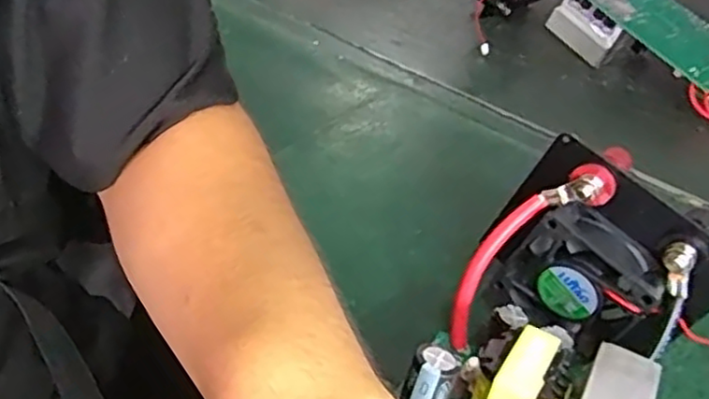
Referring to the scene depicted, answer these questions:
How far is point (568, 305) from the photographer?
1.117ft

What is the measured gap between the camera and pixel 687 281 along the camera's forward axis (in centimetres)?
31.4

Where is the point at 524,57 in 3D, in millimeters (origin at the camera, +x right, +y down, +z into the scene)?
(165, -140, 684)

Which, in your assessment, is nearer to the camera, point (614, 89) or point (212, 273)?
point (212, 273)

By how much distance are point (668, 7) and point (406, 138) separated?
0.33 meters

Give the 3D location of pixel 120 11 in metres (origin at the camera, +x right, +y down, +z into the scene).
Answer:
(-0.095, -0.076, 0.265)

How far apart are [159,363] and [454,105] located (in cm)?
30.0

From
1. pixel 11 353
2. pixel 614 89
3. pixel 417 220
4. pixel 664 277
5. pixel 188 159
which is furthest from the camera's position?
pixel 614 89

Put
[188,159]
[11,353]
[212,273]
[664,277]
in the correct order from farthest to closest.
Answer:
[11,353] > [664,277] > [188,159] > [212,273]

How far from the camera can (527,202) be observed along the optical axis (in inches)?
13.43

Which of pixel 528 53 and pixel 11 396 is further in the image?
pixel 528 53

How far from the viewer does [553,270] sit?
0.34m

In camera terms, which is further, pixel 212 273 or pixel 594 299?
pixel 594 299

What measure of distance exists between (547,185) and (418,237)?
0.11 m

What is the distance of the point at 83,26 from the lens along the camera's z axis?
10.14 inches

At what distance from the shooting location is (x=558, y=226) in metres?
0.32

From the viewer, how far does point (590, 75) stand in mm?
674

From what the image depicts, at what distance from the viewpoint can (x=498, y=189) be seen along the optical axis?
18.74 inches

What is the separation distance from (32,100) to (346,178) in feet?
0.74

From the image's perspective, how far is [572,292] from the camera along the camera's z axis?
336mm

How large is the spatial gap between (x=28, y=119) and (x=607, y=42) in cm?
55.2

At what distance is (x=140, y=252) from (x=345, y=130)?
0.798 ft

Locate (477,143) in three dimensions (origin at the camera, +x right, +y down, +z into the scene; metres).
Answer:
(0.091, -0.042, 0.518)
